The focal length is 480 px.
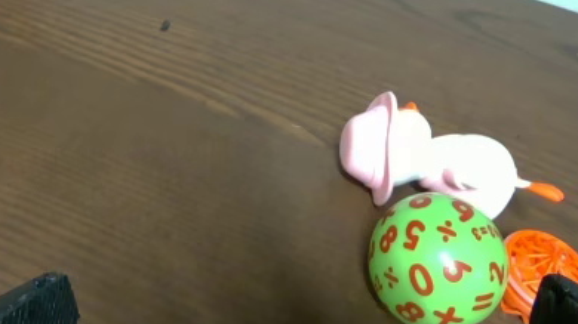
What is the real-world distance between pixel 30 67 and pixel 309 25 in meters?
0.227

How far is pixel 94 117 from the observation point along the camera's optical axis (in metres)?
0.309

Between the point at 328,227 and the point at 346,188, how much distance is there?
0.033 metres

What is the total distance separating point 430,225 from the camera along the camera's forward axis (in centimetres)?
21.8

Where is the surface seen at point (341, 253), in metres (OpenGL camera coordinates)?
(0.030, -0.052, -0.275)

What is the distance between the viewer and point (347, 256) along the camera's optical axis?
274 mm

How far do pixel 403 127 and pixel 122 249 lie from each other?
0.167m

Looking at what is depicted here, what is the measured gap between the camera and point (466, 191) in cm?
27.9

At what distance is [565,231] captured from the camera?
0.316 m

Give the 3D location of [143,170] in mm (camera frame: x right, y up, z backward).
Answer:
(-87, -5, -288)

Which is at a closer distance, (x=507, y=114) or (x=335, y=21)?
(x=507, y=114)

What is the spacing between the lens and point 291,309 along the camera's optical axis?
248 mm

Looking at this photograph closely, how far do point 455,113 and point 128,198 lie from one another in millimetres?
254

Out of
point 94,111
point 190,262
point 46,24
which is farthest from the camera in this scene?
point 46,24

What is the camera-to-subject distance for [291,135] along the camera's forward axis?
33.1 centimetres

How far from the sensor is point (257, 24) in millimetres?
414

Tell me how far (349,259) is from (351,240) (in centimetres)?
1.3

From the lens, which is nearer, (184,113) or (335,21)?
(184,113)

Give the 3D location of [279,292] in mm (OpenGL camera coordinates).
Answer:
(-5, -67, -253)

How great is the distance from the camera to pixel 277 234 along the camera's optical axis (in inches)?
10.86

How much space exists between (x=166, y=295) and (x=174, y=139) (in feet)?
0.344

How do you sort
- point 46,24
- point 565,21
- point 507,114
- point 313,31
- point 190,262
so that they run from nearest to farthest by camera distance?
point 190,262 → point 46,24 → point 507,114 → point 313,31 → point 565,21

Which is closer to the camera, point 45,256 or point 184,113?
point 45,256
